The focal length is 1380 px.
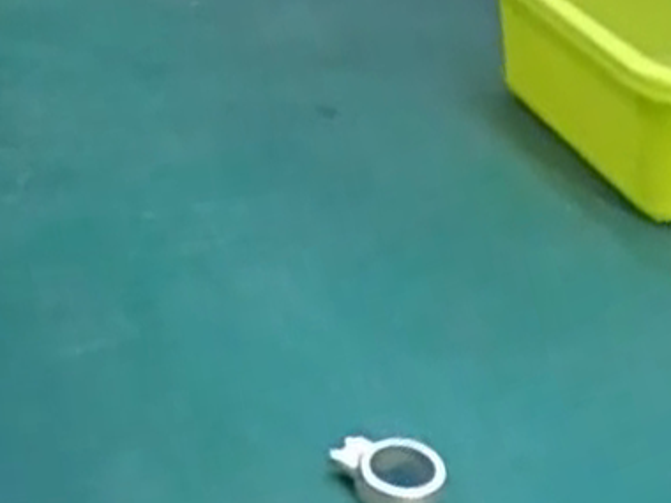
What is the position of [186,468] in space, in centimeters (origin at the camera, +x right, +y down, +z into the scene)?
(-4.3, 6.3, 40.4)

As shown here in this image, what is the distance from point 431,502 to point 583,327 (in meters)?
0.121

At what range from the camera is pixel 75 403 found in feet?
1.383

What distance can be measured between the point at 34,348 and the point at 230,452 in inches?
3.05

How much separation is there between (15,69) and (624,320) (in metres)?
0.291

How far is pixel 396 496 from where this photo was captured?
402mm

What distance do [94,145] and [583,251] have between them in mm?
206

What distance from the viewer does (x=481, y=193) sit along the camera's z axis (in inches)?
23.34

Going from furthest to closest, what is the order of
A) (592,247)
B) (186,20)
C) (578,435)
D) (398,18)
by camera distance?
(398,18) > (186,20) > (592,247) > (578,435)

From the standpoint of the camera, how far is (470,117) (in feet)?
2.147

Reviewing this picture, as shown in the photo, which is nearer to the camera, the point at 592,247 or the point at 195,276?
the point at 195,276

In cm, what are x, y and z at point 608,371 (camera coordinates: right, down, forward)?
(9.4, 4.1, 47.4)

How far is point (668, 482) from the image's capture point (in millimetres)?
428

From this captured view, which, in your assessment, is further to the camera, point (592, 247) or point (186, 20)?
point (186, 20)

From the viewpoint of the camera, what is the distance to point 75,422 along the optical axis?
41.5 cm

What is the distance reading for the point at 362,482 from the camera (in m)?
0.405

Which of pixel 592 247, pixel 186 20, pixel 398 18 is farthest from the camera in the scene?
pixel 398 18

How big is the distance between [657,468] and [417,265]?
13.5 cm

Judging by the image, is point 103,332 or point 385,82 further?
point 385,82

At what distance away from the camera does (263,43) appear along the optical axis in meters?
0.646

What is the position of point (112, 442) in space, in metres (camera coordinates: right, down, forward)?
(-0.065, 0.055, 0.408)

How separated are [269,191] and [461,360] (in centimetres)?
11.8

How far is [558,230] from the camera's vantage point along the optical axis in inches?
22.59
